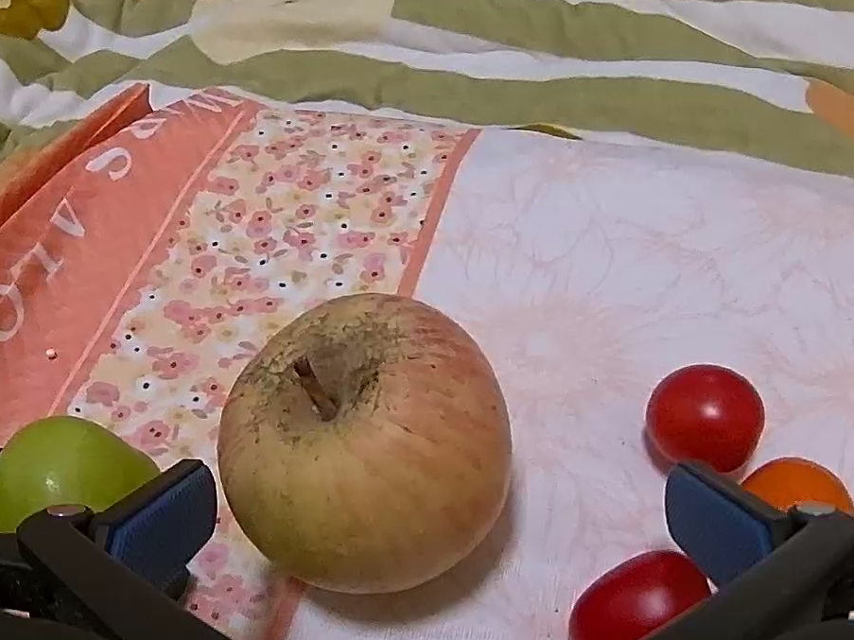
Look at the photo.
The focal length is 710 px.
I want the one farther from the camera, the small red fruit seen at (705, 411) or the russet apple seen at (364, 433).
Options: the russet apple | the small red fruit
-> the small red fruit
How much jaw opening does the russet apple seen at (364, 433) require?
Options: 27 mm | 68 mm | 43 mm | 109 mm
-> 68 mm
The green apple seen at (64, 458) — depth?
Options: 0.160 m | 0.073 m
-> 0.160 m
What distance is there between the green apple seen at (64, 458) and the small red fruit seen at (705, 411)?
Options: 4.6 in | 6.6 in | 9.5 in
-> 6.6 in
